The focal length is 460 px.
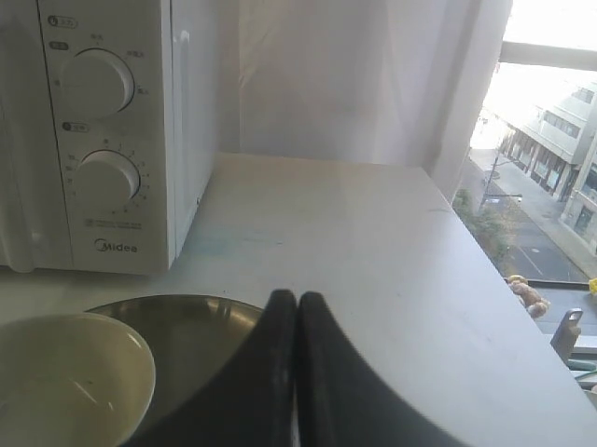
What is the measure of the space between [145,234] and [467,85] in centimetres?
54.4

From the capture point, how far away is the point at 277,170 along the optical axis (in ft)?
2.112

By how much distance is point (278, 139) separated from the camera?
0.739 metres

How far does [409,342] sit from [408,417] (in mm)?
295

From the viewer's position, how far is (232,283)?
39.8 centimetres

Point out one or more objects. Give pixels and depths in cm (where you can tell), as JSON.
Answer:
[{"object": "white curtain", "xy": [337, 74], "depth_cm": 69.8}, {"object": "bowl", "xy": [66, 372]}]

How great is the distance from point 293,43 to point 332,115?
125 mm

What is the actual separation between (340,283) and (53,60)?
27.8cm

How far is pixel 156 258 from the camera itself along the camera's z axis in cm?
37.6

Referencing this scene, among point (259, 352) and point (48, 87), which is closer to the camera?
point (259, 352)

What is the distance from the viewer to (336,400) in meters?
0.070

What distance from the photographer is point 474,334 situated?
35.7 centimetres

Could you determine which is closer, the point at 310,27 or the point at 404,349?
the point at 404,349

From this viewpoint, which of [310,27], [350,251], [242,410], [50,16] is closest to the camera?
[242,410]

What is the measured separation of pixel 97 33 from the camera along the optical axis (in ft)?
0.966

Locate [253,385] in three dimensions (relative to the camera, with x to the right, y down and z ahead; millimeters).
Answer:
(-7, 29, 74)

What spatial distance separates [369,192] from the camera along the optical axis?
598 millimetres

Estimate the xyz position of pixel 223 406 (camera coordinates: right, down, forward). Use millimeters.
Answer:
(-11, 30, 68)
